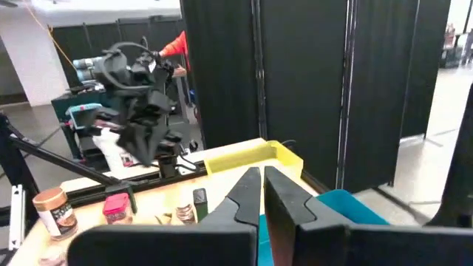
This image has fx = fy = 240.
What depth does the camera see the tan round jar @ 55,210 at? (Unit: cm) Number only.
53.2
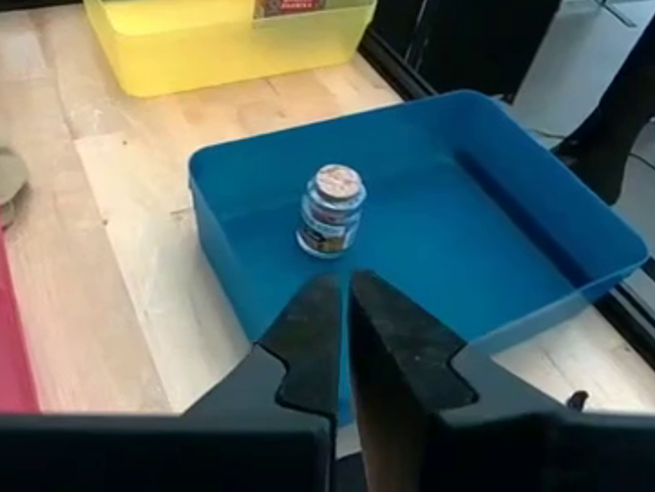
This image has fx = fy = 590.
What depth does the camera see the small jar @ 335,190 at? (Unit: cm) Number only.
37.7
